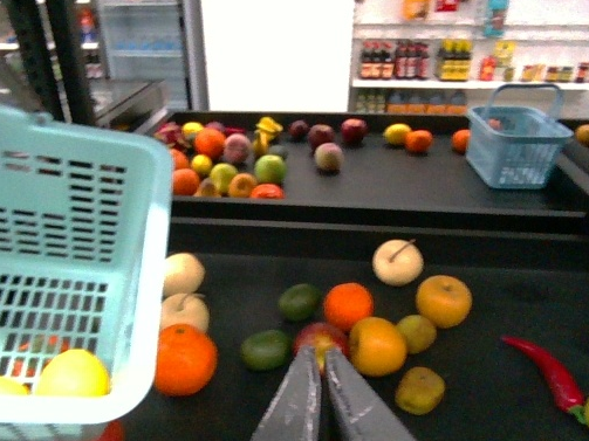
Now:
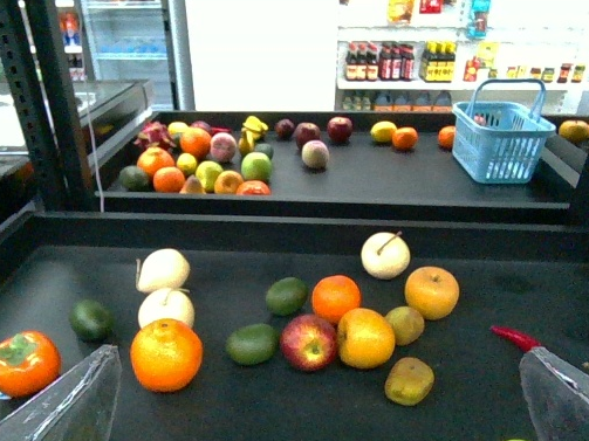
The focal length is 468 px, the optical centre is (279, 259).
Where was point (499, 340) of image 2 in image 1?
[510, 351]
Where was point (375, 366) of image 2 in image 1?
[386, 375]
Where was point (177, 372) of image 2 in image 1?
[192, 377]
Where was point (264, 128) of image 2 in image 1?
[277, 129]
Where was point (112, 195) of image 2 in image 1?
hidden
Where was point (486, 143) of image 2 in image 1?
[501, 148]
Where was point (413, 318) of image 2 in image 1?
[425, 327]
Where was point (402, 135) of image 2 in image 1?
[416, 137]
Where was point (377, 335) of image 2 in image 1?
[389, 344]
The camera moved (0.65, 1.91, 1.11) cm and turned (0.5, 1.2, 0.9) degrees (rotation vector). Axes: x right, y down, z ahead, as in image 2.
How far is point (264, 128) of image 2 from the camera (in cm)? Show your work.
Same point in image 1: (277, 129)
Lens distortion: small
Without the rotation = (277, 129) rotated by (-0.5, -1.2, -0.9) degrees = (265, 133)
Disparity in y = 133 - 128 = 5 px, too small to triangulate
Depth by eye ~ 169.9 cm
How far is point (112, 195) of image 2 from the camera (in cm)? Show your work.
Same point in image 1: hidden, so can't triangulate
Depth by eye ~ 110.6 cm
